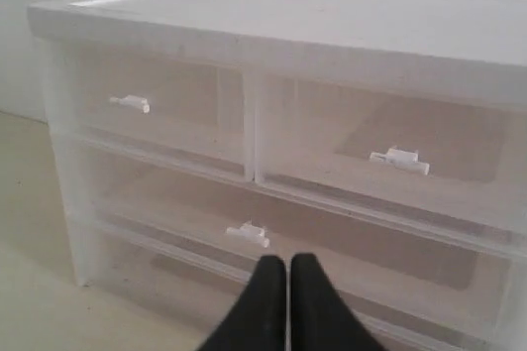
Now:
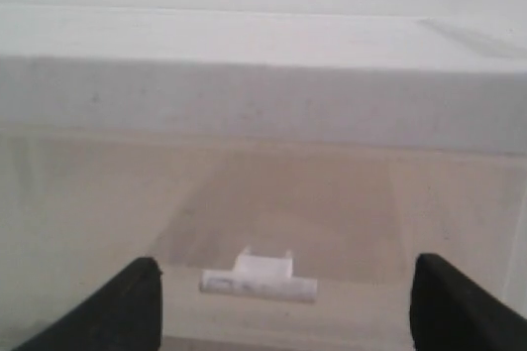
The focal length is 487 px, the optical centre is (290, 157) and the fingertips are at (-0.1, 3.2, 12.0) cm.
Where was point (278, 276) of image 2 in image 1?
[409, 159]
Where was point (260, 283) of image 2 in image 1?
[398, 160]
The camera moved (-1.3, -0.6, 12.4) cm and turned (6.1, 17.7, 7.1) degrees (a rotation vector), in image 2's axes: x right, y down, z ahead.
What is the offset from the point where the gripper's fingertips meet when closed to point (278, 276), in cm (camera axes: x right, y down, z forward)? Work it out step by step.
Same point in image 1: (409, 159)
Lens distortion: small
With the camera's turn undone = (409, 159) rotated by (-6.1, -17.7, -7.1) degrees = (259, 205)
Parallax in y = 205 - 276 = -71 px
Pixels from centre = 205 - 157 = 48 px
Depth = (focal length * move down - pixels from centre * move ahead) / parallax = (487 * (-0.6) - 48 * 12.4) / (-71) = (-292.2 - 595.2) / (-71) = -887.4 / (-71) = 12.5 cm
Right of the camera = (x - centre x) * depth / focal length = (278 - 290) * 12.5 / 487 = -0.3 cm
Down from the camera = (y - centre y) * depth / focal length = (276 - 157) * 12.5 / 487 = 3.1 cm
Offset = (right, down, depth) - fingertips = (-0.3, 3.1, 12.5) - (-0.1, 3.2, 12.0) = (-0.2, -0.1, 0.5) cm
Would closing now pinch that exact spot? maybe
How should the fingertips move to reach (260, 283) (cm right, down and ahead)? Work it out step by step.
Same point in image 1: (398, 160)
Lens distortion: small
With the camera's turn undone = (398, 160) rotated by (-6.1, -17.7, -7.1) degrees = (249, 208)
Parallax in y = 208 - 283 = -75 px
Pixels from centre = 208 - 157 = 51 px
Depth = (focal length * move down - pixels from centre * move ahead) / parallax = (487 * (-0.6) - 51 * 12.4) / (-75) = (-292.2 - 632.4) / (-75) = -924.6 / (-75) = 12.3 cm
Right of the camera = (x - centre x) * depth / focal length = (260 - 290) * 12.3 / 487 = -0.8 cm
Down from the camera = (y - centre y) * depth / focal length = (283 - 157) * 12.3 / 487 = 3.2 cm
Offset = (right, down, depth) - fingertips = (-0.8, 3.2, 12.3) - (-0.1, 3.2, 12.0) = (-0.7, 0.0, 0.3) cm
Would closing now pinch that exact spot? yes
